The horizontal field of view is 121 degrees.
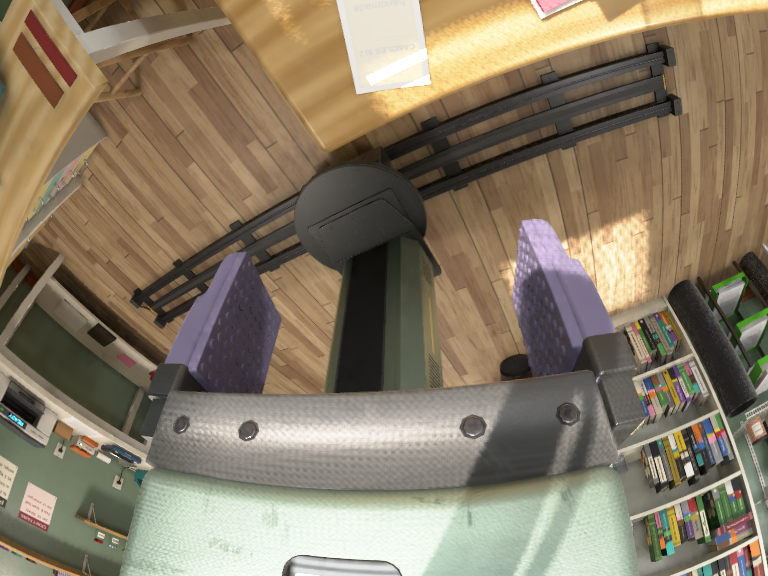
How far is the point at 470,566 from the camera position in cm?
4.1

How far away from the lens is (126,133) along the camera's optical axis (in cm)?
111.9

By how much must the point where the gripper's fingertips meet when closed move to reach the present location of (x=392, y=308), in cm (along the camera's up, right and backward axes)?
(-5.8, 2.2, -81.7)

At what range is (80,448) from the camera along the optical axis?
153.0 cm

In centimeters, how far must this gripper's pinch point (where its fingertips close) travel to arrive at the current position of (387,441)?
7.8

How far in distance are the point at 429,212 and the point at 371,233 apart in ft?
1.115

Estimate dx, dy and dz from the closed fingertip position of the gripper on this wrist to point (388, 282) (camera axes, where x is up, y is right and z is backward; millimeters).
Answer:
(11, 12, -899)

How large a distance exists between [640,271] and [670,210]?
0.379m

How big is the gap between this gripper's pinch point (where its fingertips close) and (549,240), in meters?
0.059

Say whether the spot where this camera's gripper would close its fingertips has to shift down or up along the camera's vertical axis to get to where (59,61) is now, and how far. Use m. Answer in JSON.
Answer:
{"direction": "up", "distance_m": 0.321}

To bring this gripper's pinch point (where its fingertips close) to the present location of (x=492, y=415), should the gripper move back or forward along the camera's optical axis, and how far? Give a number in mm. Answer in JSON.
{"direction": "back", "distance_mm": 71}

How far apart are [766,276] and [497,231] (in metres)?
1.726

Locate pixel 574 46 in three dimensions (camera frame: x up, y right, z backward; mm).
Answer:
(295, 232, -331)

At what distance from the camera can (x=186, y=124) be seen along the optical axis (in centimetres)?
112.1

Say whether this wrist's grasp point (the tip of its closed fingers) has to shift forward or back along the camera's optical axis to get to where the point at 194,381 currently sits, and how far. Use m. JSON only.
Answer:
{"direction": "back", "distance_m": 0.042}

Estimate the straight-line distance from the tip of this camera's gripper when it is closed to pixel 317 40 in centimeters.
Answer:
36.5

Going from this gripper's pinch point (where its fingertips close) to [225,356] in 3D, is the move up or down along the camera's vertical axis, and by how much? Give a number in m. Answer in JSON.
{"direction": "down", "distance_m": 0.026}

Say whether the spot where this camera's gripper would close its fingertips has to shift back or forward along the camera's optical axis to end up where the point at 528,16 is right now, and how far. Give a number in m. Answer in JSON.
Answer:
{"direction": "forward", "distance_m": 0.182}

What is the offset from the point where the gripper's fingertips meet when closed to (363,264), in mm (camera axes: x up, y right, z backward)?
(71, -66, -1025)

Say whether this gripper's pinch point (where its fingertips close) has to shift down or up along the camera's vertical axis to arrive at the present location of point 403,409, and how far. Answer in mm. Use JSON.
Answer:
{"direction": "down", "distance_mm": 27}
